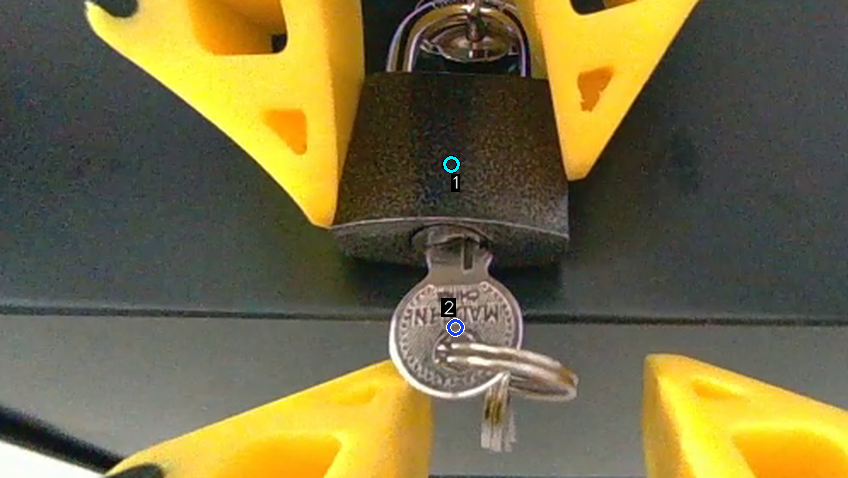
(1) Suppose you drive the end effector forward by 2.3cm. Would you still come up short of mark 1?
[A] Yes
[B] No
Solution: [B]
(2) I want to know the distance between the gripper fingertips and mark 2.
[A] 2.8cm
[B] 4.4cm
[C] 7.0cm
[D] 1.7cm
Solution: [D]
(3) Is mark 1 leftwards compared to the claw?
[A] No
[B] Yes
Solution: [B]
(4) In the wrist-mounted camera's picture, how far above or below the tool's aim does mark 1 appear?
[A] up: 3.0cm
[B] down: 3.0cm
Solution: [A]
